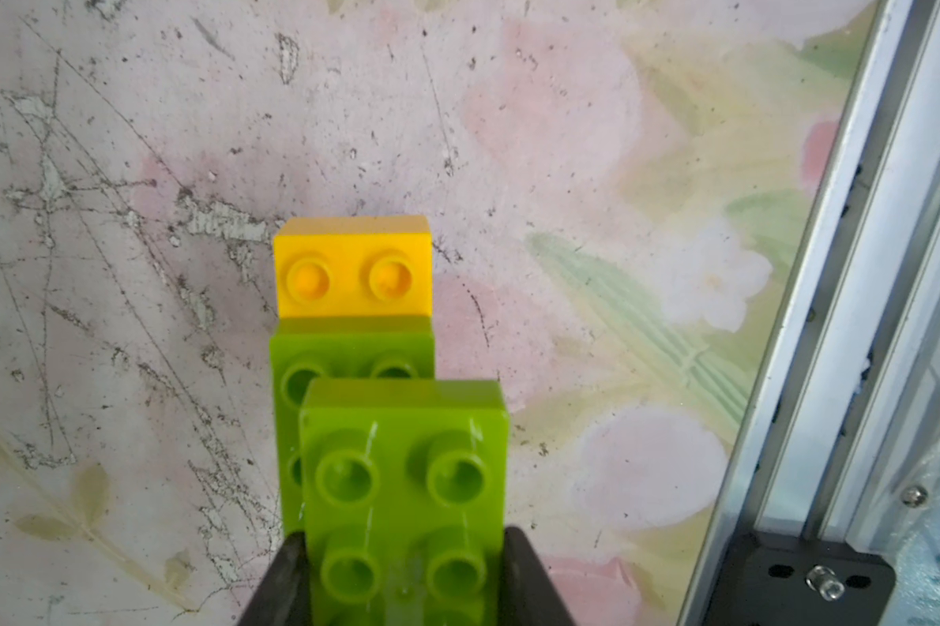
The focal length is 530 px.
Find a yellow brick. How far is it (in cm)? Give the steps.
Pixel: (354, 265)
Edges: (275, 267), (431, 265)
Span in the image = √((431 − 275)² + (267 − 265)²) = 156 px
True span ≈ 3.1 cm
Depth = focal length × true span ÷ span in the image = 530 × 3.1 ÷ 156 = 10.5 cm
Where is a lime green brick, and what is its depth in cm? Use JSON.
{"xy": [401, 446], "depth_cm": 7.9}
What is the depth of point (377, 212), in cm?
20.2
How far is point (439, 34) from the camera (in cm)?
18.7
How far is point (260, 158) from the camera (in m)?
0.196
